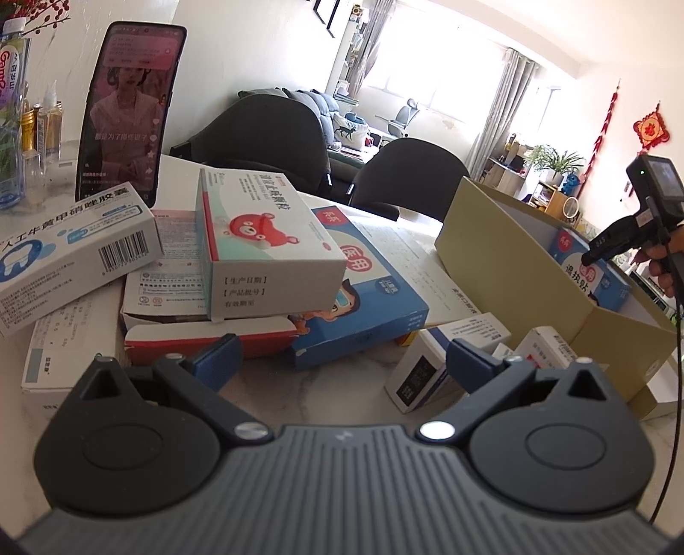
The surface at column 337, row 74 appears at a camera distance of 3426 mm.
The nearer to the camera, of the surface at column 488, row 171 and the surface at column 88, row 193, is the surface at column 88, row 193.
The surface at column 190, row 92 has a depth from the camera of 813 mm.
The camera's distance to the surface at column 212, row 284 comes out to 147 mm.
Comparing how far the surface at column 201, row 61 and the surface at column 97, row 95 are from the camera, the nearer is the surface at column 97, row 95.
